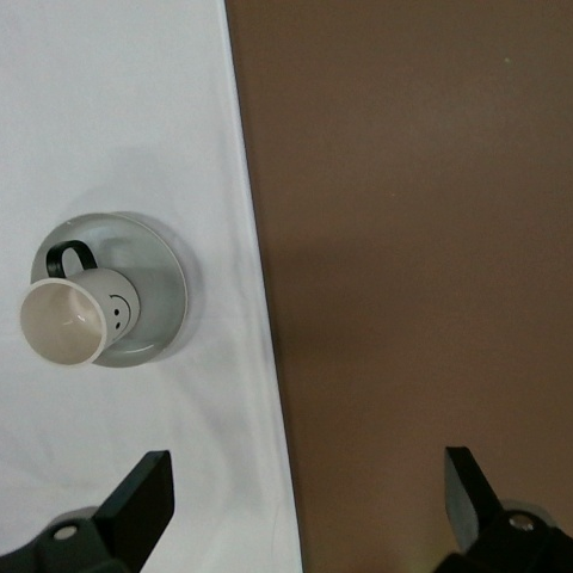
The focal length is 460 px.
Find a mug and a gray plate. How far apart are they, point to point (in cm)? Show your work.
Mug: at (75, 315), depth ≈ 54.8 cm
Gray plate: at (125, 247), depth ≈ 52.9 cm
Gap across the image ≈ 10.5 cm
Depth gap = 54.8 - 52.9 = 1.9 cm
Straight-line distance = √(gap across the image² + depth gap²) = √(10.5² + 1.9²) = 10.7 cm
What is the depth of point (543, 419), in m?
0.550
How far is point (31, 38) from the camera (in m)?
0.489
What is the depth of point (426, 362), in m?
0.544
